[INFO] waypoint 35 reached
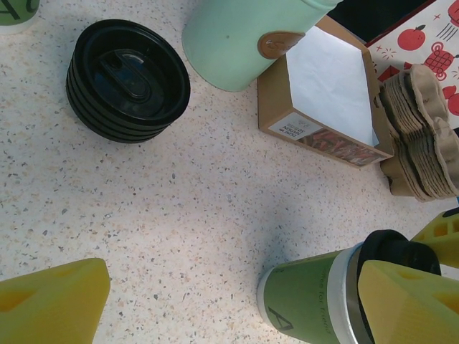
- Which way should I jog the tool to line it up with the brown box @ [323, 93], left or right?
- Right
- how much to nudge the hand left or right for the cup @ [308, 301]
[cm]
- Right by 5.7 centimeters
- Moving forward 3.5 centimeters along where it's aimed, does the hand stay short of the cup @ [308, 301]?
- Yes
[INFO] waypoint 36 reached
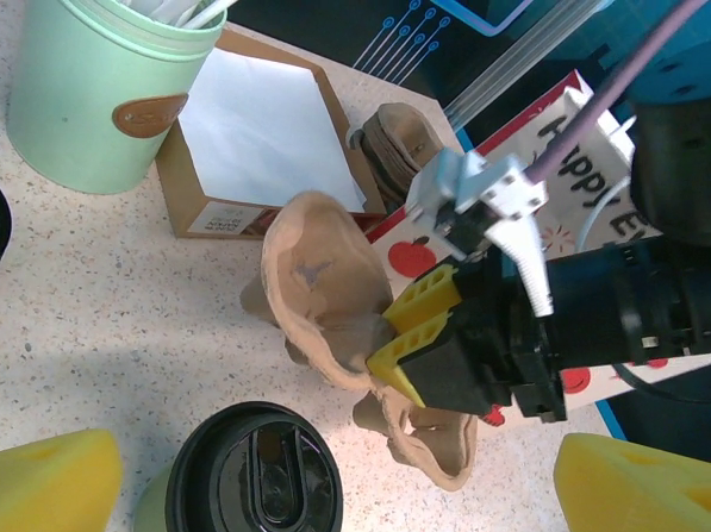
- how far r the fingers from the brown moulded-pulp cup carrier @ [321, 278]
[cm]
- Roughly 21.5 centimeters
